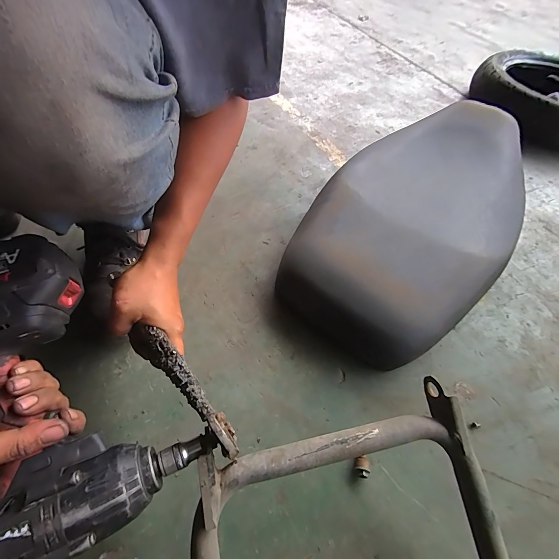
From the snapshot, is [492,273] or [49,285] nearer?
[49,285]

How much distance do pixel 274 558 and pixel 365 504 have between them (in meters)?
0.12

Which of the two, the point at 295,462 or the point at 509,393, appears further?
the point at 509,393

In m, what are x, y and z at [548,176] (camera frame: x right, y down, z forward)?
(0.655, -0.251, 0.789)

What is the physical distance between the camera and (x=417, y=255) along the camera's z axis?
47.7cm

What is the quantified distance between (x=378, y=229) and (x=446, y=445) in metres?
0.32

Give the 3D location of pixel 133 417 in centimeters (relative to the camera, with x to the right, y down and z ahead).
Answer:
(-19.7, 18.6, 37.9)

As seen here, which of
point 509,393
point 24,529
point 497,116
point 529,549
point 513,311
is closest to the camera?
point 24,529

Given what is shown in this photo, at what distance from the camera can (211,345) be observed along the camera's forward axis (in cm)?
45.0

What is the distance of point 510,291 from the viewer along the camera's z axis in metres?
0.57

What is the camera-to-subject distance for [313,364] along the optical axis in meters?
0.45

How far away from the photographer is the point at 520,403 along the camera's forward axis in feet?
1.50

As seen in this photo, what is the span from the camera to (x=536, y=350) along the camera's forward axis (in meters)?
0.51

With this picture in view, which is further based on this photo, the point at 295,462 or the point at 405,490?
the point at 405,490

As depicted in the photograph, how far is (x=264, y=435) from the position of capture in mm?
389

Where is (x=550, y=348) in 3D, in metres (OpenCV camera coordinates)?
(0.434, 0.113, 0.513)

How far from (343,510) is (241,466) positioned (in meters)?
0.18

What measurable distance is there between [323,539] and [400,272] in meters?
0.36

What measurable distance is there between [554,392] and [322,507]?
390 mm

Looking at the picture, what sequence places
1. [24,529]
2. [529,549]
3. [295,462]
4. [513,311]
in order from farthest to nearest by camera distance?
[513,311], [529,549], [295,462], [24,529]

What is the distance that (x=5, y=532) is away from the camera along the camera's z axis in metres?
0.19

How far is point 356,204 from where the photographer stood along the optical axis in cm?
52.7

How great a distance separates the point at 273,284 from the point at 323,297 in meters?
0.10
